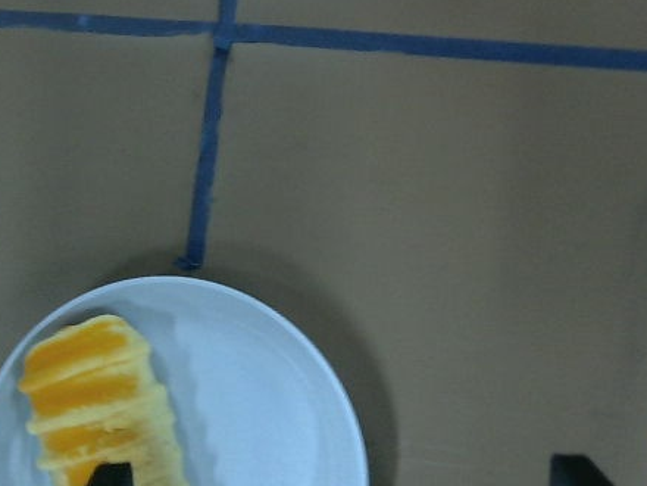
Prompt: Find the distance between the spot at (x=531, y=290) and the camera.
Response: 34.1 cm.

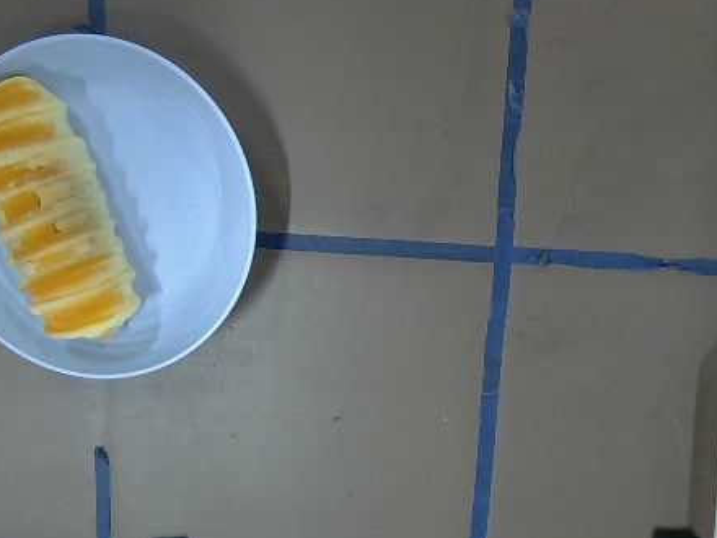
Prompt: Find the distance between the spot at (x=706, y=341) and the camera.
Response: 43.5 cm.

